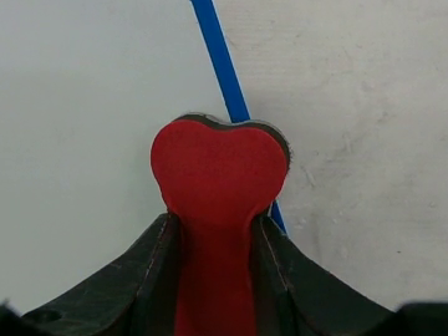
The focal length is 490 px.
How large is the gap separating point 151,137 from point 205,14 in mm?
44

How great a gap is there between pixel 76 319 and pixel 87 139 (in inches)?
3.90

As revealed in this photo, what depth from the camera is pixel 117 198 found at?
0.552ft

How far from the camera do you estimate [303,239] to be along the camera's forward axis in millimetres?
235

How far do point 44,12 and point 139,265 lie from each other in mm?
92

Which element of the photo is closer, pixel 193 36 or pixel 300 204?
pixel 193 36

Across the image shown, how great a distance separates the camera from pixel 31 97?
0.156m

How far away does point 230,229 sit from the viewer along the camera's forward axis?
0.140m

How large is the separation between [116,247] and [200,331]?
43mm

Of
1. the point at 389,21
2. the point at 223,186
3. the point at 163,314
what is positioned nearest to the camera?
the point at 163,314

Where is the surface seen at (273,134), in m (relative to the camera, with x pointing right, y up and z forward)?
(0.014, 0.010, 0.137)

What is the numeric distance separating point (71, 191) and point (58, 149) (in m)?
0.015

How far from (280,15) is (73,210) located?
168 millimetres

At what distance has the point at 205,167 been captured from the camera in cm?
13.6

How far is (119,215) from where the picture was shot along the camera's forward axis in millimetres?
169

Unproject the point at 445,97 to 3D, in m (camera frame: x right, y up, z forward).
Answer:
(0.113, 0.036, 0.249)

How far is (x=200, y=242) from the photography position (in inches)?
5.55

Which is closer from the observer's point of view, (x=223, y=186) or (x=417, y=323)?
(x=417, y=323)

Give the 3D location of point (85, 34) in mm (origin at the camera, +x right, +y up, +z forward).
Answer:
(-44, 42, 152)

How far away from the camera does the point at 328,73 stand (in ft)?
0.851

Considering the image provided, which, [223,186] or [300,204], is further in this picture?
[300,204]

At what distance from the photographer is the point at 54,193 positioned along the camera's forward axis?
165 mm

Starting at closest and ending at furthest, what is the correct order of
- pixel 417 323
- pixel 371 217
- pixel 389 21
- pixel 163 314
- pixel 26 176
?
1. pixel 417 323
2. pixel 163 314
3. pixel 26 176
4. pixel 371 217
5. pixel 389 21
